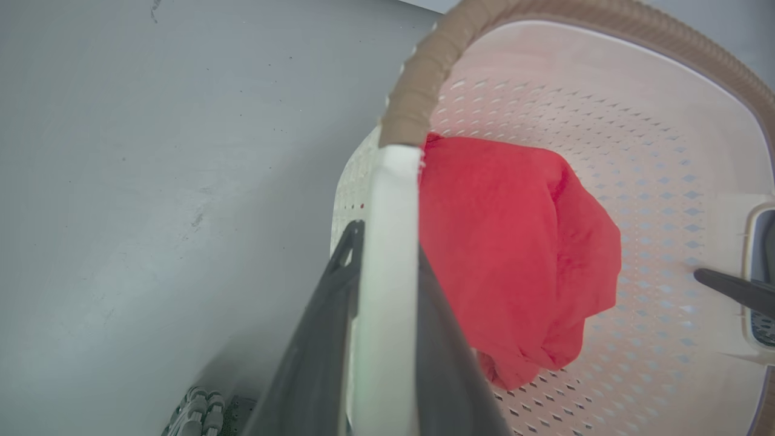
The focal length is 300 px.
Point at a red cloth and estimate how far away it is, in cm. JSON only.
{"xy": [521, 243], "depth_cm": 21.2}
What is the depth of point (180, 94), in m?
0.236
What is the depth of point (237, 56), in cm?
24.8
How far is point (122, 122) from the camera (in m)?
0.224
